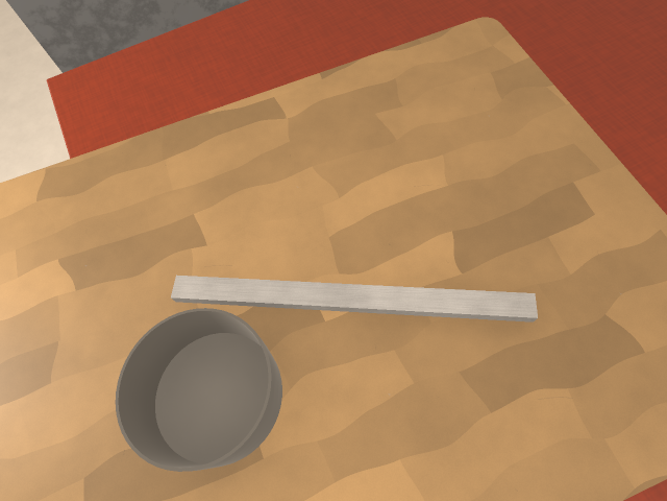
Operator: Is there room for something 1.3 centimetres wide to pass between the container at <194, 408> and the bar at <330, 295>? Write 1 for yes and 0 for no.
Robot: 1
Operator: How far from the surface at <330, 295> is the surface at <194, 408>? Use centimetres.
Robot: 12.8 centimetres
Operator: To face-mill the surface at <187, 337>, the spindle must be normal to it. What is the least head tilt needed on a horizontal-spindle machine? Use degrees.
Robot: 3°
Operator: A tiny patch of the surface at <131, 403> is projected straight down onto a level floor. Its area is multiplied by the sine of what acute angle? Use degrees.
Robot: 2°
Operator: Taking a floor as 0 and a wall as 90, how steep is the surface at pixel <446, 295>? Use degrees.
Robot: 0°
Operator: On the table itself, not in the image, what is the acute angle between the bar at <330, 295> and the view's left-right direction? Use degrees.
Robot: 5°
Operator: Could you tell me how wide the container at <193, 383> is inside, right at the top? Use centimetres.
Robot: 9.5 centimetres
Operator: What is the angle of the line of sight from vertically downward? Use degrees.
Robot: 26°
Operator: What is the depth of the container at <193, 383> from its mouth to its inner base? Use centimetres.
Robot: 5.0 centimetres
